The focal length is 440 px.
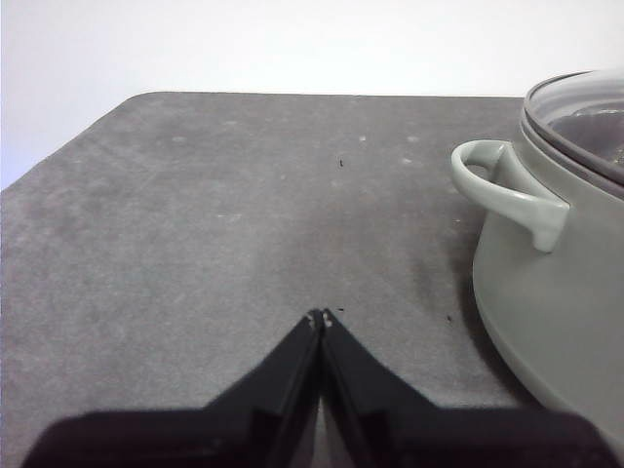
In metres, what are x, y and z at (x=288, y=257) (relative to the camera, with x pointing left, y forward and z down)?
(0.026, 0.361, 0.019)

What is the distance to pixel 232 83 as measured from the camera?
0.748m

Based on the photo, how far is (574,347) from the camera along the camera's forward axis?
196mm

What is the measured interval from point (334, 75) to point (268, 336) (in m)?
0.569

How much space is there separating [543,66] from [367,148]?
0.406 metres

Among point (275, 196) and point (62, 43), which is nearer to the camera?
point (275, 196)

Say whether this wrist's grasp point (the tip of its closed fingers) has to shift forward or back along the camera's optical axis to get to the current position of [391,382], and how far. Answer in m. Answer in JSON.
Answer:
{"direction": "back", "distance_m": 0.045}

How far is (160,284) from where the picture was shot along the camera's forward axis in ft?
1.087

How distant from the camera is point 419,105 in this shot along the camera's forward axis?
702mm

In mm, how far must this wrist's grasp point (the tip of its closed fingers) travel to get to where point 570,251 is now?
122

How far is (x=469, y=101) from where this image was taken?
719 mm

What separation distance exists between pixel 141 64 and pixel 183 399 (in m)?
0.647

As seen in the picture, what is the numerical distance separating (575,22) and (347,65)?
0.367 m

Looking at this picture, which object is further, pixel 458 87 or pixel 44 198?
pixel 458 87

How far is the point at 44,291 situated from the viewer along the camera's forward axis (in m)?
0.324

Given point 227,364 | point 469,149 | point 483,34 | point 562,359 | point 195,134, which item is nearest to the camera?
point 562,359

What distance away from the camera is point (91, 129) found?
2.009 ft

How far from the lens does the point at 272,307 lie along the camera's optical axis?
0.311m

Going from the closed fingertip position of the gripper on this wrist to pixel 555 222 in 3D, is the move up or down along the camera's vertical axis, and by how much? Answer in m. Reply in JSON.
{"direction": "up", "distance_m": 0.032}

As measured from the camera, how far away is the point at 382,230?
39.6 centimetres

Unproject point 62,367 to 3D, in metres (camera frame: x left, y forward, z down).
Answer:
(0.154, 0.266, 0.079)

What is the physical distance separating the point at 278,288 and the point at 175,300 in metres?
0.074

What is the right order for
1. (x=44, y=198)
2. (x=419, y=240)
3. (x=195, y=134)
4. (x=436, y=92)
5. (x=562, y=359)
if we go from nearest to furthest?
(x=562, y=359) → (x=419, y=240) → (x=44, y=198) → (x=195, y=134) → (x=436, y=92)

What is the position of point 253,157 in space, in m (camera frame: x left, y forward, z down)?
(0.080, 0.531, -0.093)

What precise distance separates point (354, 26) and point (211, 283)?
540mm

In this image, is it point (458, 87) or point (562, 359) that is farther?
point (458, 87)

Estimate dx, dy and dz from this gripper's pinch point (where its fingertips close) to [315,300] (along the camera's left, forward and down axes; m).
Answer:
(0.003, 0.185, 0.021)
